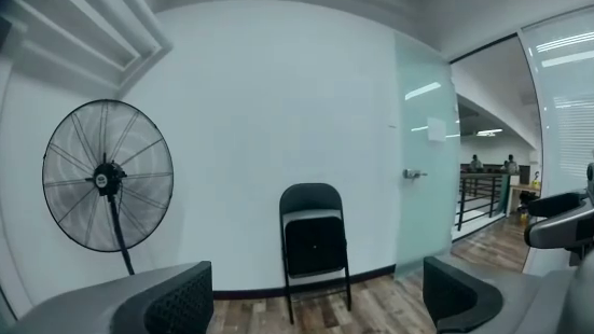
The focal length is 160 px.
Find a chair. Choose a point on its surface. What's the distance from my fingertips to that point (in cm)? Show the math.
Where the fingertips would meet: pixel (332, 259), depth ~ 11.0 cm
Chair: pixel (314, 241), depth ~ 108.4 cm
Ahead = object depth - fingertip depth = 108.4 - 11.0 = 97.4 cm
Right of the fingertips ~ -5.9 cm
Down from the fingertips ~ 34.1 cm
Distance = sqrt(ahead**2 + right**2 + down**2) = sqrt(97.4**2 + (-5.9)**2 + 34.1**2) = 103.4 cm
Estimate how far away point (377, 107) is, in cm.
124.7
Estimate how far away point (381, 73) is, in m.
1.221
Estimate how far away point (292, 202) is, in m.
1.083
